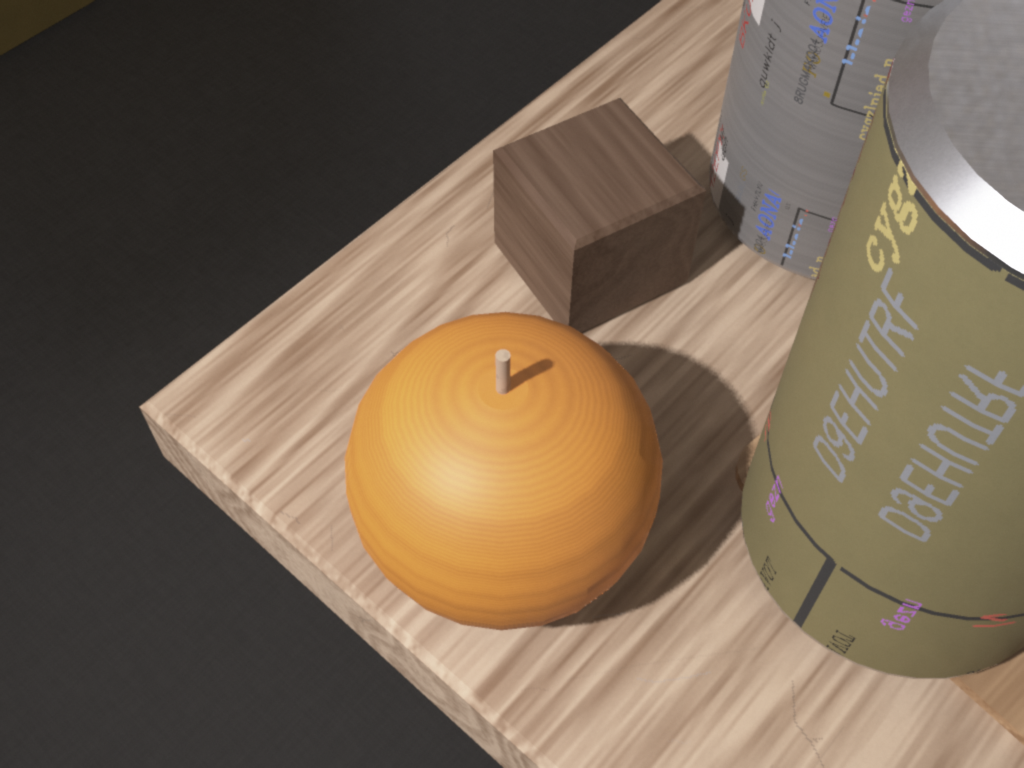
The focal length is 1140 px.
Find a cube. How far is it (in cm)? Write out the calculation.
Position in the image: (595, 214)
Edges: (556, 124), (641, 302)
Apparent size = sqrt((641 - 556)^2 + (302 - 124)^2) = 197 px
True size: about 4.7 cm
Depth = focal length * true size / apparent size = 1140 * 4.7 / 197 = 27.2 cm
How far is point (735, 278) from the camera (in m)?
0.29
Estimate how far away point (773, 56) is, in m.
0.24
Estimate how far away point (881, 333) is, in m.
0.16
